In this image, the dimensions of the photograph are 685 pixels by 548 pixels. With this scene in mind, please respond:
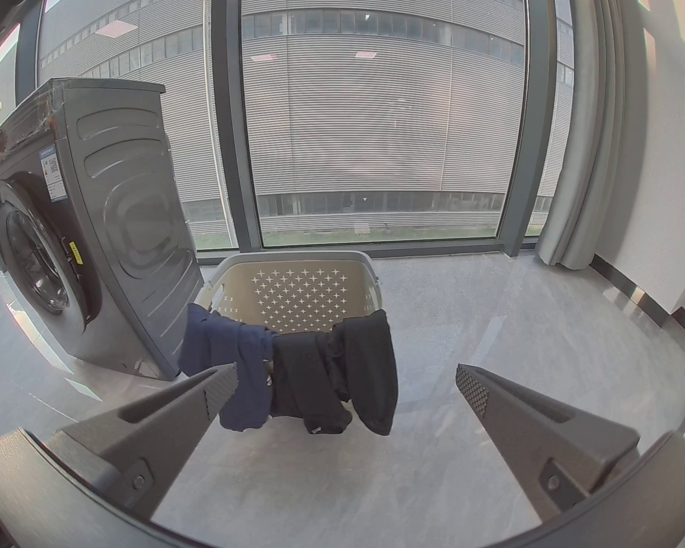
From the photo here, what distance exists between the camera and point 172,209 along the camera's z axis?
0.623m

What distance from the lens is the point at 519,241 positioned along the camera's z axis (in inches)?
46.36

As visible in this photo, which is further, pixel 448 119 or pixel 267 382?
pixel 448 119

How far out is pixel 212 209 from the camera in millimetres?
1070

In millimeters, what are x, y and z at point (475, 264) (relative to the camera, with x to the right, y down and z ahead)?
(719, -40, 1181)

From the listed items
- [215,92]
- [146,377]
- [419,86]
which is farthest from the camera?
[419,86]

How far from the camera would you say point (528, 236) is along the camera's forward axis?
4.267ft

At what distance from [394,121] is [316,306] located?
2.886ft

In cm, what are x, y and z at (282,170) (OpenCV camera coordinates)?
(-28.2, -48.1, 102.0)

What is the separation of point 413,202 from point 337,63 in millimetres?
762

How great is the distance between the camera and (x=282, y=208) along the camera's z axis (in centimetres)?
112.7

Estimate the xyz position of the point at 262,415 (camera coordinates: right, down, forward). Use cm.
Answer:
(-18.0, 32.8, 48.7)

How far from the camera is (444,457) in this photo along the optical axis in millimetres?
475

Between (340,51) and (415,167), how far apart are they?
64.0 centimetres

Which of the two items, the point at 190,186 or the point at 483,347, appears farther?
the point at 190,186

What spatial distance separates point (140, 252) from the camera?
1.618 feet

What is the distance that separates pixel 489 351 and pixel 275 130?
4.021 ft

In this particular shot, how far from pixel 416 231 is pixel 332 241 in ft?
1.542

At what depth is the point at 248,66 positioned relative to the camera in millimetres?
731

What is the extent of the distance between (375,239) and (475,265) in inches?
22.32

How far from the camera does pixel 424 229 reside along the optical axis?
4.157 ft

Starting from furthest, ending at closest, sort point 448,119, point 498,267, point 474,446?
point 498,267, point 448,119, point 474,446

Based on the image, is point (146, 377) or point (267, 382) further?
point (146, 377)
